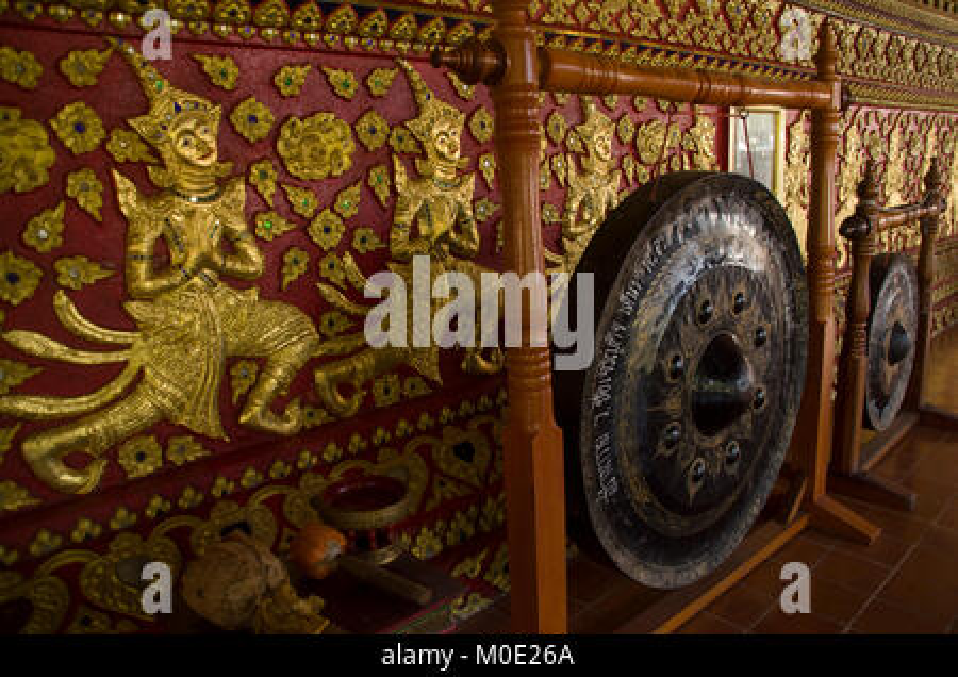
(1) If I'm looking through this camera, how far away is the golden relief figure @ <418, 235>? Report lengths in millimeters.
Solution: 2488 mm
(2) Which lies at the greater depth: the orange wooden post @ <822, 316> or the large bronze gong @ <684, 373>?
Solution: The orange wooden post
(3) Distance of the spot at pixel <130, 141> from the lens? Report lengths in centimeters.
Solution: 195.5 cm
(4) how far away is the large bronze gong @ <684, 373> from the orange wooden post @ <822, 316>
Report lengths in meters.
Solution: 0.824 m
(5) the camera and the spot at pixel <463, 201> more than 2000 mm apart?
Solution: Yes
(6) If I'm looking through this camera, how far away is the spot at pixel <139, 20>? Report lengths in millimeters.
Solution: 1917 mm
